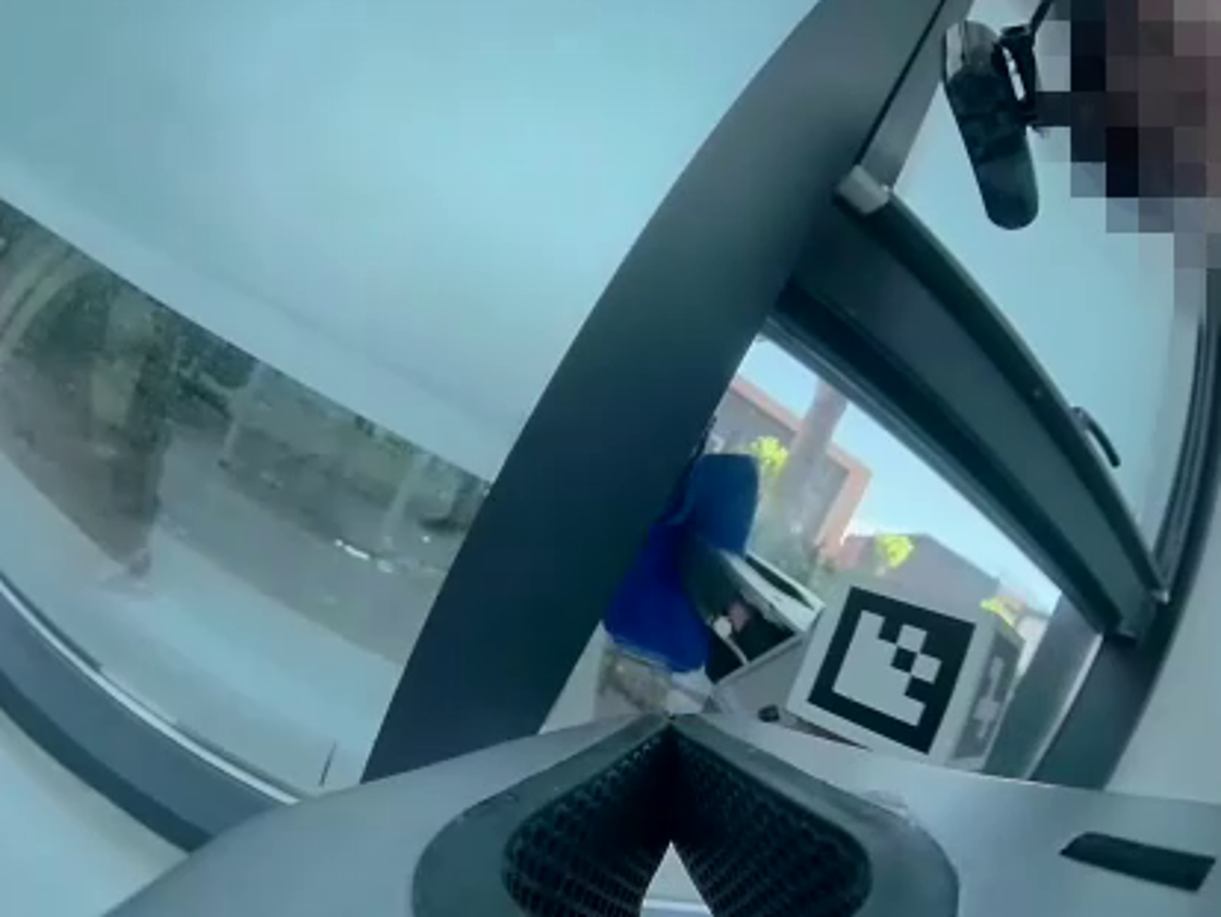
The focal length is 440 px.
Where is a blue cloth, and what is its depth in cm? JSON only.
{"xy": [653, 614], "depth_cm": 28.1}
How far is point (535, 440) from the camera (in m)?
0.200
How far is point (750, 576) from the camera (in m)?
0.239
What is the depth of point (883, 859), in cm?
4.9
